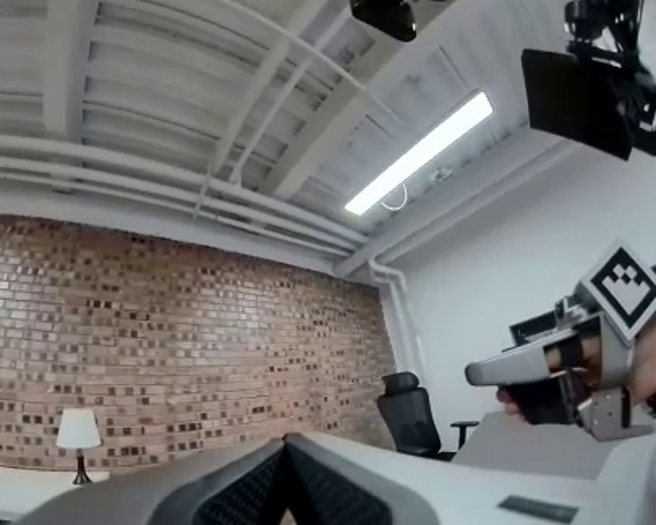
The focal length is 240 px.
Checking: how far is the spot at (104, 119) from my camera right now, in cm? 112.5 centimetres
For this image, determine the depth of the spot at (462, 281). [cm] 247.0 centimetres
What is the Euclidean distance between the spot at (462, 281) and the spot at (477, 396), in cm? 113.7 centimetres
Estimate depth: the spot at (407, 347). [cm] 249.7 centimetres
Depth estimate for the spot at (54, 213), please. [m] 1.014 metres
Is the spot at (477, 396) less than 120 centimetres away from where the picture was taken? no
